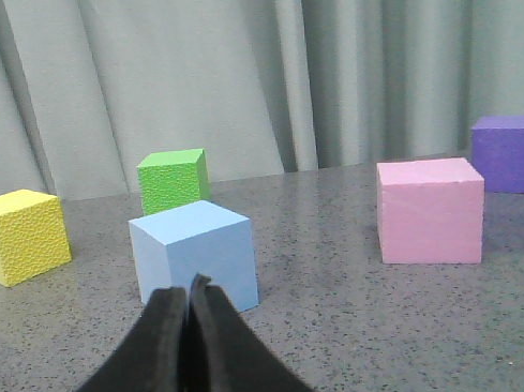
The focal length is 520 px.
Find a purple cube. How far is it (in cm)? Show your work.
Location: (498, 136)
Edges: (499, 116), (499, 191)
Span in the image = 191 - 116 = 75 px
True span ≈ 7.2 cm
Distance from the camera = focal length · true span / span in the image = 520 · 7.2 / 75 = 49.9 cm
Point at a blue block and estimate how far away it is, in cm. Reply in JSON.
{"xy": [200, 238], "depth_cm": 31.3}
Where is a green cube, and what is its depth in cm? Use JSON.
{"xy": [171, 177], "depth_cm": 51.1}
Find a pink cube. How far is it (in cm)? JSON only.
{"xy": [429, 198], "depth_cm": 35.5}
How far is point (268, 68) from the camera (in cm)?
64.0
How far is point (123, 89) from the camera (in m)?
0.640
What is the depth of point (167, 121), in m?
0.649
